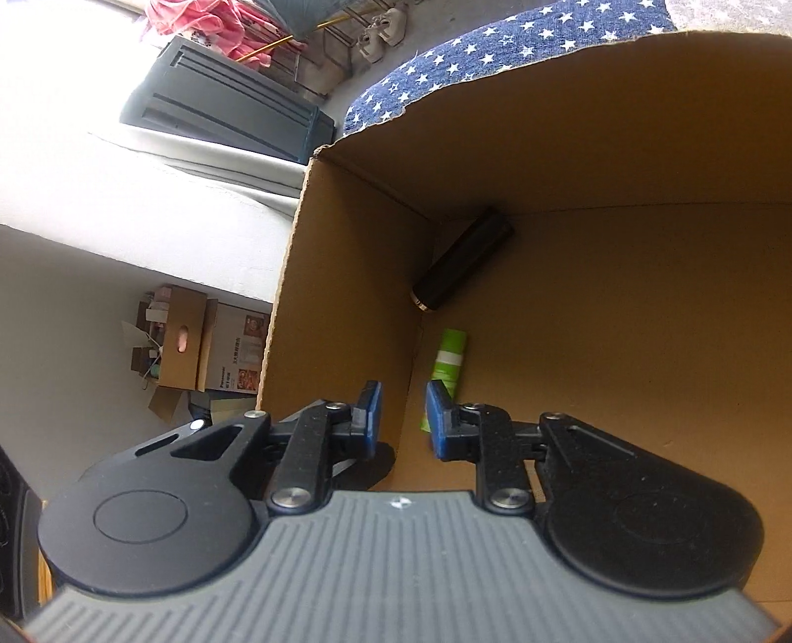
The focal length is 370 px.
(1) Range to the green tube? No need to be exact.
Solution: 24 centimetres
(2) how far is the green tube at (449, 363) from the dark cylinder at (463, 260) in real life
No need to be exact.
Solution: 7 centimetres
(3) How long is the dark cylinder? No need to be exact.
Solution: 9 centimetres
